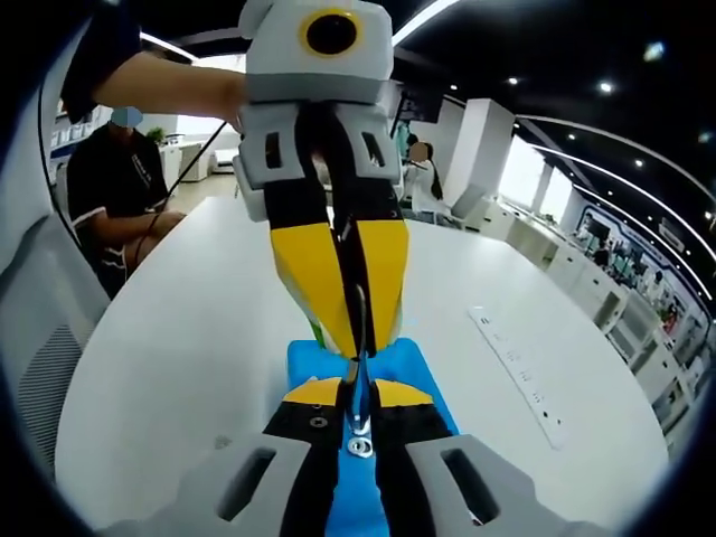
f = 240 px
Depth order question: does the surface at <394, 316> come after the surface at <190, 317> going away from the camera?
a) No
b) Yes
Answer:
a)
How far off is the surface at <536, 192> from whoever took this picture?
a) 1.96 m
b) 4.14 m
Answer:
b)
The surface at <448, 109> and the surface at <536, 192>: distance?
a) 3.95 m
b) 2.82 m
Answer:
b)
How much distance lies between the surface at <394, 316> and the surface at <190, 317>, point to point?
a) 0.27 m
b) 0.17 m
Answer:
a)
Looking at this photo, what's the depth of the surface at <508, 265>?
a) 0.34 m
b) 0.17 m
c) 0.66 m
Answer:
c)
What's the depth of the surface at <474, 111> in this frame?
a) 0.64 m
b) 3.13 m
c) 1.85 m
d) 1.09 m
Answer:
b)
distance camera the surface at <421, 165>
a) 0.82 m
b) 8.42 m
c) 1.78 m
d) 3.87 m
Answer:
c)
